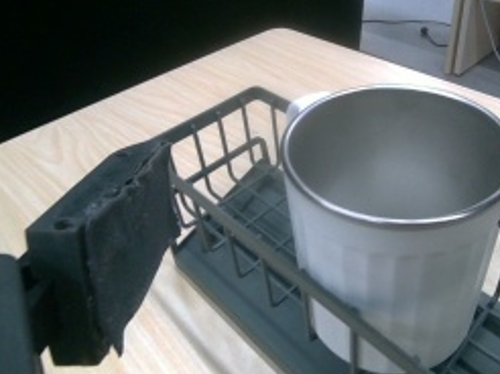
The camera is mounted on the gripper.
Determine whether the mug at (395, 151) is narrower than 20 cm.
Yes
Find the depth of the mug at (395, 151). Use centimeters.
21.1 cm
